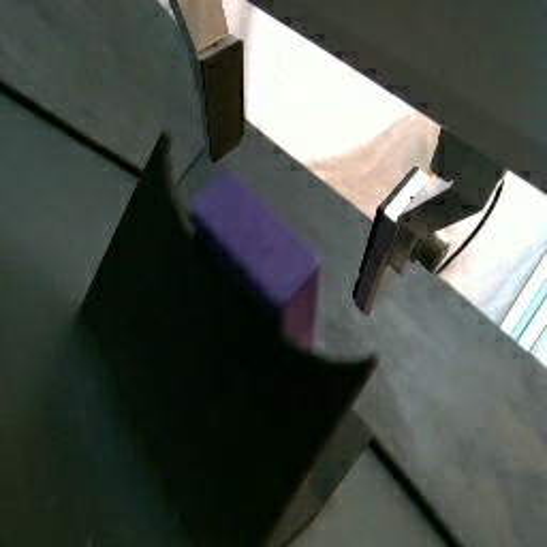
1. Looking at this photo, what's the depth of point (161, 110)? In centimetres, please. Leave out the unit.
46.8
